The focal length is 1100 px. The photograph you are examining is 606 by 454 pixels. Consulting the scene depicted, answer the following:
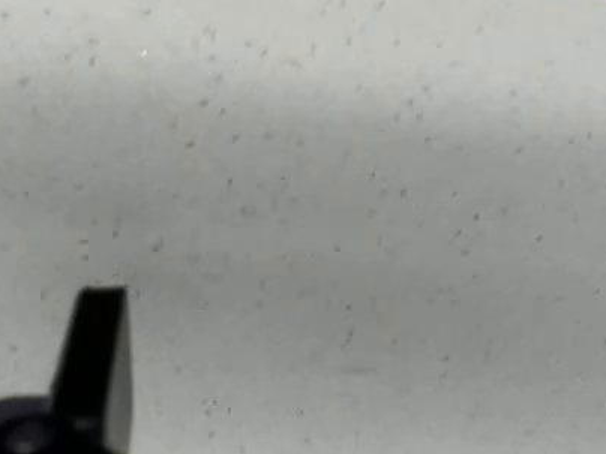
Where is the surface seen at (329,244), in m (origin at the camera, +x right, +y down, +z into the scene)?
(0.009, 0.007, 0.412)

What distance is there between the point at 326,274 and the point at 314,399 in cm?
5.3

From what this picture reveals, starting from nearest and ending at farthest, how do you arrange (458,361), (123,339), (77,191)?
(123,339) → (77,191) → (458,361)

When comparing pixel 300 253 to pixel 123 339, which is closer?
pixel 123 339

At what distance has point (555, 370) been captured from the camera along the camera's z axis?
1.534ft

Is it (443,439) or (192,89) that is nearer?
(192,89)

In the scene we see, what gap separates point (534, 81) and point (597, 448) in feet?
0.574

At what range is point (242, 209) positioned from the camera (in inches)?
15.54

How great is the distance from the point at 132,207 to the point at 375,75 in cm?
9.8

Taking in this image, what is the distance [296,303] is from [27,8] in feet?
0.487

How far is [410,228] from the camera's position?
420 mm

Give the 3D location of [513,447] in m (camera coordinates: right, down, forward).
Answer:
(0.089, 0.094, 0.476)

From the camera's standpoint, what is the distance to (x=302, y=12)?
376 mm

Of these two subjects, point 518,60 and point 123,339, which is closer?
point 123,339

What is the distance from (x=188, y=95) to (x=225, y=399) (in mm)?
122

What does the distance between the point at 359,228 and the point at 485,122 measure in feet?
0.199

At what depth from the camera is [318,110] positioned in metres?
0.391

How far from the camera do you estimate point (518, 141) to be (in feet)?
1.380

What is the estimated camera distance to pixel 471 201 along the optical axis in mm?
424

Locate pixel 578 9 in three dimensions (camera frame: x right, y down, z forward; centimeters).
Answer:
(9.9, -7.9, 40.7)

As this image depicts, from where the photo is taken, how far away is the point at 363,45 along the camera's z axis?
0.387m

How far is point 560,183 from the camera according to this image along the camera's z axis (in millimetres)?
433

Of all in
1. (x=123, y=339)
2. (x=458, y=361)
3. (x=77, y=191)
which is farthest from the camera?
(x=458, y=361)
